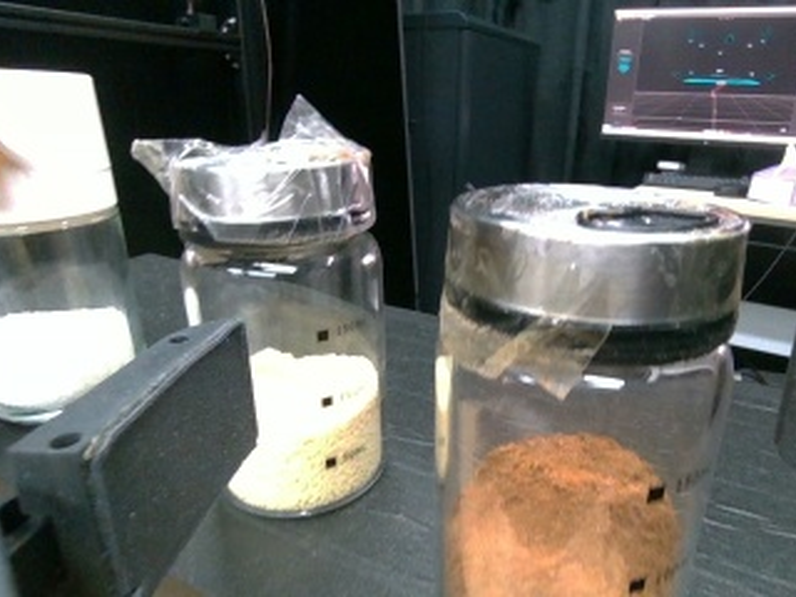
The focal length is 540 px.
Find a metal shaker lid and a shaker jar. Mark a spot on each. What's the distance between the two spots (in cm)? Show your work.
Metal shaker lid: pixel (583, 254), depth ~ 8.0 cm
Shaker jar: pixel (588, 309), depth ~ 8.2 cm
Difference in the image plane ~ 0.8 cm
Depth difference = 8.2 - 8.0 = 0.2 cm
Distance = sqrt(difference in the image plane**2 + depth difference**2) = sqrt(0.8**2 + 0.2**2) = 0.8 cm
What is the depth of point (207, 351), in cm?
7.9
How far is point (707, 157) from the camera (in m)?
1.652
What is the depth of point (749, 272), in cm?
166.4
